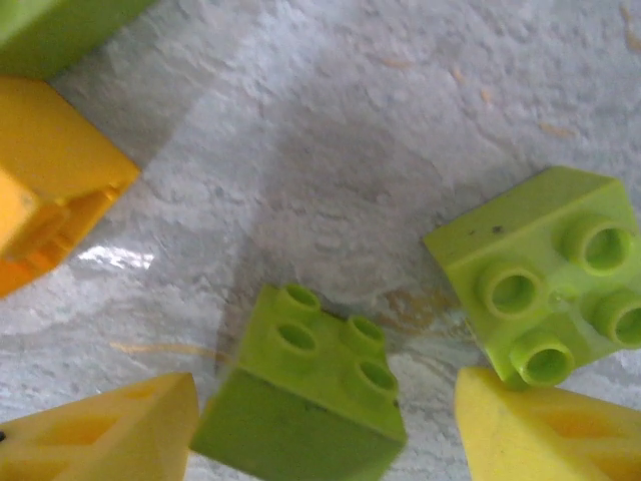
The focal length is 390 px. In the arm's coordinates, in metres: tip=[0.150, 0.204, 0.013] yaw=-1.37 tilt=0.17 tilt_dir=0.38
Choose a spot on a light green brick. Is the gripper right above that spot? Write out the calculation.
Light green brick: pixel (305, 396)
Going straight down, the gripper lands at: (326, 389)
Error right in the picture ≈ -0.002 m
Error up in the picture ≈ 0.019 m
Picture right, in the arm's axes = (cos(yaw), sin(yaw)) = (cos(-1.37), sin(-1.37)) = (0.199, -0.980)
Picture up, in the arm's axes = (-sin(yaw), cos(yaw)) = (0.980, 0.199)
Move = error right * picture right + error up * picture up = -0.002 * (0.199, -0.980) + 0.019 * (0.980, 0.199) = (0.018, 0.006) m
Target = tip + move = (0.150, 0.204) + (0.018, 0.006) = (0.168, 0.210) m
Length of the move = sqrt(0.018^2 + 0.006^2) = 0.019 m
Lined up (within 0.02 m)? 0.019 < 0.02, so yes
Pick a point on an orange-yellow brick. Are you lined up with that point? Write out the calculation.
Orange-yellow brick: pixel (45, 180)
Going straight down, the gripper lands at: (326, 389)
Error right in the picture ≈ -0.039 m
Error up in the picture ≈ 0.053 m
Picture right, in the arm's axes = (cos(yaw), sin(yaw)) = (cos(-1.37), sin(-1.37)) = (0.199, -0.980)
Picture up, in the arm's axes = (-sin(yaw), cos(yaw)) = (0.980, 0.199)
Move = error right * picture right + error up * picture up = -0.039 * (0.199, -0.980) + 0.053 * (0.980, 0.199) = (0.044, 0.049) m
Target = tip + move = (0.150, 0.204) + (0.044, 0.049) = (0.194, 0.253) m
Length of the move = sqrt(0.044^2 + 0.049^2) = 0.066 m
Lined up (within 0.02 m)? 0.066 >= 0.02, so no
